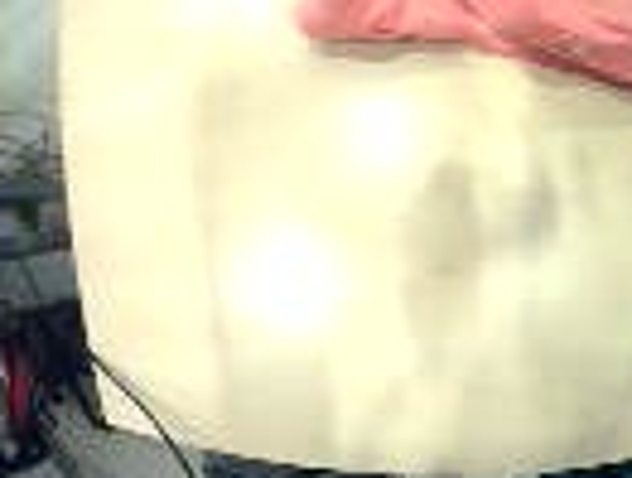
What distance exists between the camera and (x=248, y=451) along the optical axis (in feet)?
1.09

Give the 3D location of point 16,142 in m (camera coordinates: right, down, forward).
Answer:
(-1.496, -0.515, 1.408)

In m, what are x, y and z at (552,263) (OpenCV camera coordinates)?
(0.180, 0.017, 0.254)

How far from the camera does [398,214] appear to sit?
0.28 m

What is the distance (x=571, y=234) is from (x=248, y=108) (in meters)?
0.28

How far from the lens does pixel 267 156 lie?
30.1 centimetres

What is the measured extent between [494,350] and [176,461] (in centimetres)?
144.3

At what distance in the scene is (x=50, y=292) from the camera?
3.108ft

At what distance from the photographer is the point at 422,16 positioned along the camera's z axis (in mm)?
232

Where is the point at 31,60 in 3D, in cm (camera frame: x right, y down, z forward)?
(-138.9, -93.4, 134.4)

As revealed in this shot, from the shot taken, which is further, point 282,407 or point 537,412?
point 282,407

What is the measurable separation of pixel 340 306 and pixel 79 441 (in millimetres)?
1887

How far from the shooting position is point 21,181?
3.013ft

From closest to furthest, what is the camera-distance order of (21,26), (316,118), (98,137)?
1. (316,118)
2. (98,137)
3. (21,26)

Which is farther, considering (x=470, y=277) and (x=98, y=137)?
(x=98, y=137)

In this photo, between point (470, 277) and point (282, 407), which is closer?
point (470, 277)

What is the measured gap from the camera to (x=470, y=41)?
0.774ft

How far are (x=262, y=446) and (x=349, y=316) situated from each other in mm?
168

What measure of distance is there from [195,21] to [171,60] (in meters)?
0.04

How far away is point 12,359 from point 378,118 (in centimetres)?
117.9

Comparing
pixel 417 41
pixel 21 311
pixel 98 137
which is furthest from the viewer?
pixel 21 311

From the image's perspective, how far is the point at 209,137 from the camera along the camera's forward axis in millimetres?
312

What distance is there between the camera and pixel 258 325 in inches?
12.50
